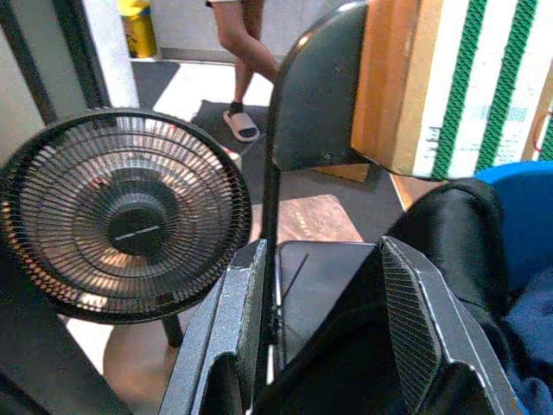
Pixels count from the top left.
The vector from pixel (389, 149) to the black garment near (449, 234) has a length of 0.131 m.
From the viewpoint of this photo, the black garment near (449, 234) is 0.199 m away.
Pixel (454, 94) appears at a camera distance of 0.292 m.
The depth of pixel (175, 259) is 0.525 m.
Pixel (114, 248) is at a depth of 0.483 m.
The nearer to the camera, of pixel (131, 162) and pixel (389, 149), is pixel (389, 149).
Between pixel (324, 60) and pixel (418, 46), the nearer to the camera turns out to be pixel (418, 46).
Pixel (175, 259) and pixel (418, 46) sit about 0.422 m from each other.
